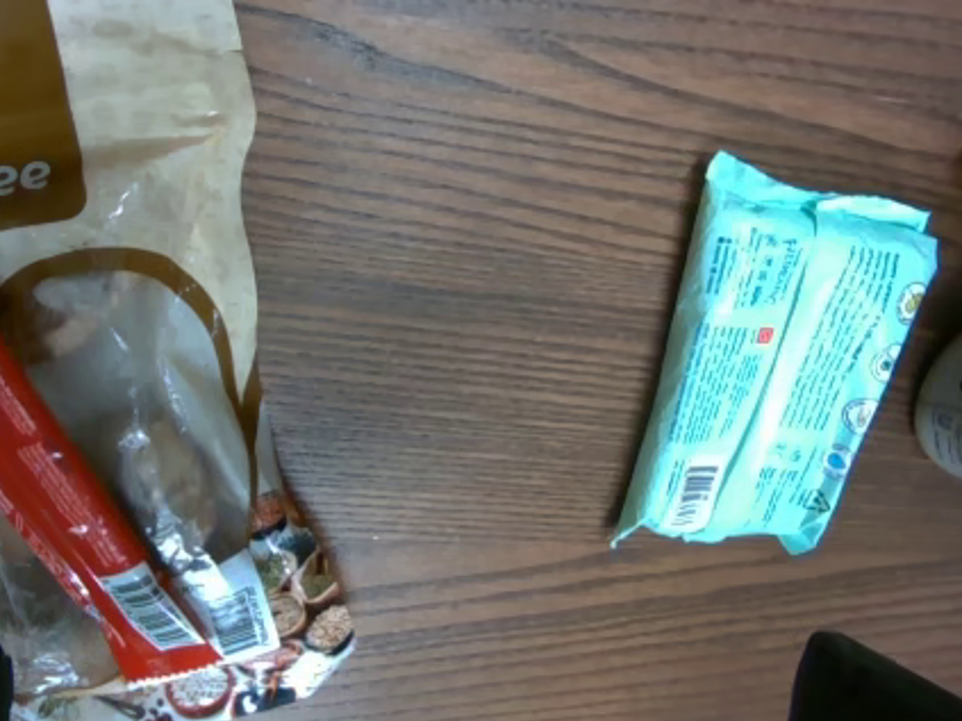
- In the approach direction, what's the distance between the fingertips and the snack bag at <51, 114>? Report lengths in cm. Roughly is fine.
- 12 cm.
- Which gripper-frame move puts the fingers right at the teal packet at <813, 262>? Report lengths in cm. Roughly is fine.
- 13 cm right; 2 cm up; 14 cm forward.
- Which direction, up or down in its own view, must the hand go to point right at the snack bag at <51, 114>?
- Up.
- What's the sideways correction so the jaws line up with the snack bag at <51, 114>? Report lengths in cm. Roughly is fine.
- 8 cm left.
